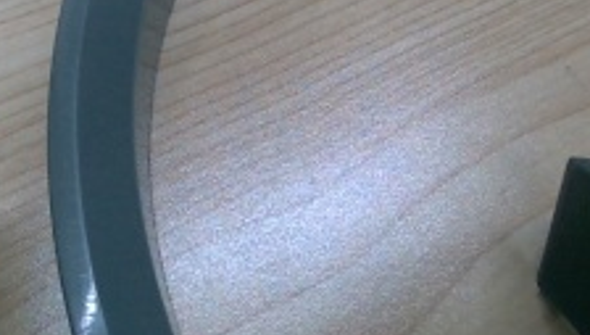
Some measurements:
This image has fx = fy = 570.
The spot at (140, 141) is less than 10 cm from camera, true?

Yes

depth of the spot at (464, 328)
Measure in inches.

3.8 in

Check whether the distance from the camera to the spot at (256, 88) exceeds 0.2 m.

No

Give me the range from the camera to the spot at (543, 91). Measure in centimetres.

11.9 cm

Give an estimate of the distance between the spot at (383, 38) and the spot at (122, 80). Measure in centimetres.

5.8 cm

